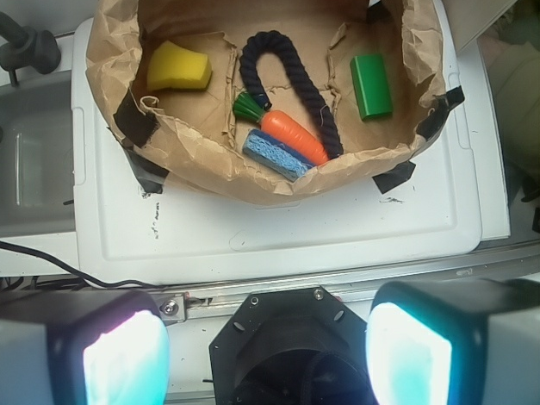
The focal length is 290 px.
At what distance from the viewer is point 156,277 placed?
0.910ft

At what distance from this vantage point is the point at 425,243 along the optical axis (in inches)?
11.28

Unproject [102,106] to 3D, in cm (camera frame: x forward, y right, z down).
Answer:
(18.3, -11.2, -6.5)

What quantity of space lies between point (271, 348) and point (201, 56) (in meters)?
0.265

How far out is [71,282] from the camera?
281 mm

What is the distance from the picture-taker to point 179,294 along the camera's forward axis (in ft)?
0.899

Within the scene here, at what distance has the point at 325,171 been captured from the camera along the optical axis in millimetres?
156

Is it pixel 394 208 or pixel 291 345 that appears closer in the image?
pixel 291 345

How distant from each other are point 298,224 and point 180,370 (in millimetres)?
195

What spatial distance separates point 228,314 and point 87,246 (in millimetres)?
162

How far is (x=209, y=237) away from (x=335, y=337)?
5.82 inches

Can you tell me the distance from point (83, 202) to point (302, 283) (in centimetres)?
24.0

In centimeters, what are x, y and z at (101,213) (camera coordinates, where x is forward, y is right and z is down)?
(28.0, -17.4, 1.1)

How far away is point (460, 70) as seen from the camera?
30.0 centimetres

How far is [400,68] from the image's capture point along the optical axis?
27.2cm

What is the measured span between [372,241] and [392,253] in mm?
23

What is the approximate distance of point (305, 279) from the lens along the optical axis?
281 millimetres

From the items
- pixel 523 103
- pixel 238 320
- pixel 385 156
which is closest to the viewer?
pixel 385 156

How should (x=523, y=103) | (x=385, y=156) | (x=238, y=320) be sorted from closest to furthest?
(x=385, y=156)
(x=238, y=320)
(x=523, y=103)

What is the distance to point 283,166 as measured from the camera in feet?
0.872

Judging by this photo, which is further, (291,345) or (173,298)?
(173,298)

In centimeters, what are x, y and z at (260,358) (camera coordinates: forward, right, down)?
(20.4, -0.7, 11.5)

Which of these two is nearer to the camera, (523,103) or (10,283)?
(10,283)
